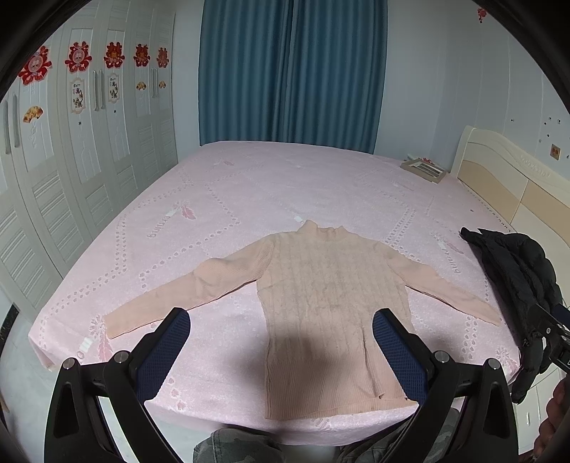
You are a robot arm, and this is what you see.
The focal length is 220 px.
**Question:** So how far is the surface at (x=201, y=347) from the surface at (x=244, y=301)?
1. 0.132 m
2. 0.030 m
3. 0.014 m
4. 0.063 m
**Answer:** 1

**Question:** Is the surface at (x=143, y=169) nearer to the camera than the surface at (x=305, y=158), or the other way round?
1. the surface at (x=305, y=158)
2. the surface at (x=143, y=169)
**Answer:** 1

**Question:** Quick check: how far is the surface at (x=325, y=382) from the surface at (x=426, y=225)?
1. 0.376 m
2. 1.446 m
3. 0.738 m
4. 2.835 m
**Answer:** 3

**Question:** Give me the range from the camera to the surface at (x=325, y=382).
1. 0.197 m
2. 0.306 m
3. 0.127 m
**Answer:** 2

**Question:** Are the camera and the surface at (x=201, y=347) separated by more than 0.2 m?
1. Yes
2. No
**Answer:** 1

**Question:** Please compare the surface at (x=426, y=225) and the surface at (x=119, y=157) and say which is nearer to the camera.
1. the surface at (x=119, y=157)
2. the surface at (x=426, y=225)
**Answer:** 2

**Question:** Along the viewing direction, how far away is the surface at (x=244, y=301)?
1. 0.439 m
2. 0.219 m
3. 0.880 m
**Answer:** 1

